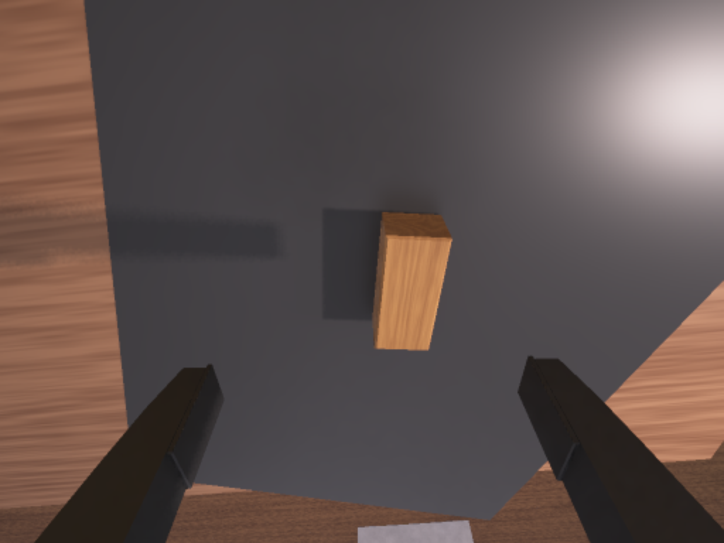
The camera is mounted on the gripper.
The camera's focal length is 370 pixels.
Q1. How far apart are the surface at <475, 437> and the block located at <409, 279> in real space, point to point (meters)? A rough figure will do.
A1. 0.18 m

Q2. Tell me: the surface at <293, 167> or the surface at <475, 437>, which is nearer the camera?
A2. the surface at <293, 167>

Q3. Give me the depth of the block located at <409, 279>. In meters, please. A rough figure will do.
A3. 0.17 m

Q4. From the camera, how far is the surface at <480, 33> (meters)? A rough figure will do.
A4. 0.14 m

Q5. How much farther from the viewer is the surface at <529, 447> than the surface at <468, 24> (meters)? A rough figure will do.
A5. 0.16 m

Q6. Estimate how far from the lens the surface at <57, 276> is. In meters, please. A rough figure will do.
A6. 0.20 m

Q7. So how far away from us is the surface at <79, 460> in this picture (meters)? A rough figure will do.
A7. 0.30 m

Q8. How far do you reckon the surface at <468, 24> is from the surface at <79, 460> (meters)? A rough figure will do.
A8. 0.40 m

